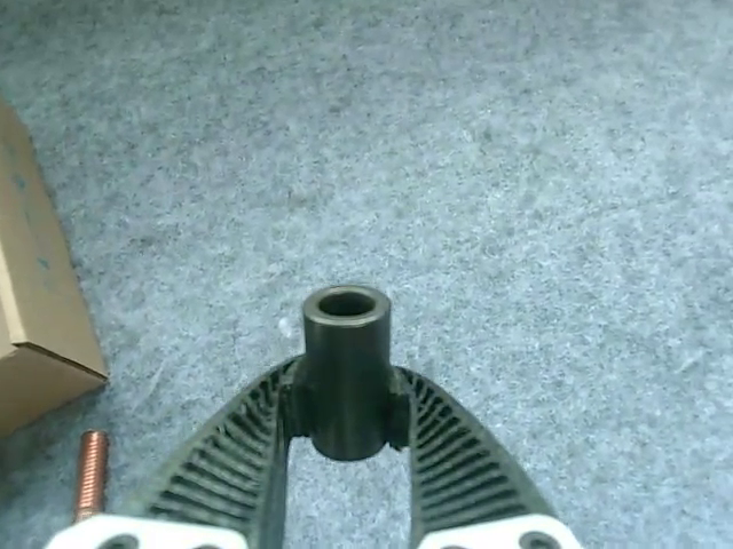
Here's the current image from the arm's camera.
Does pixel (308, 152) sit beyond the 320 millimeters mark from the camera?
no
Camera distance of pixel (8, 47)?
289 millimeters
Checking: how far is pixel (346, 182) from my camera right now?
239 millimeters
What's the z-distance of pixel (480, 276) from the camera?
215 millimeters
